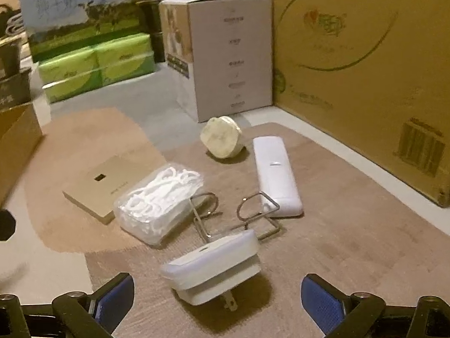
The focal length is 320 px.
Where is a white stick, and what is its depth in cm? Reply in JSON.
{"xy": [275, 174], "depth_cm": 31.9}
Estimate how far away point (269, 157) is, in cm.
35.1
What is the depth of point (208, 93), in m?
0.439
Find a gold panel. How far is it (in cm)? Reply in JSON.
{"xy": [103, 185], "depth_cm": 34.0}
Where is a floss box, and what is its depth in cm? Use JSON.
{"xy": [159, 202], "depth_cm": 28.2}
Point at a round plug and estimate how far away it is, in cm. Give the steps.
Location: (220, 139)
Opposite edges: (206, 149), (239, 126)
Span in the image = √((239 − 206)² + (149 − 126)²) = 40 px
Actual span ≈ 4.9 cm
Distance from the camera = focal length × actual span ÷ span in the image = 320 × 4.9 ÷ 40 = 39.2 cm
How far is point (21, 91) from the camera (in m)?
0.632
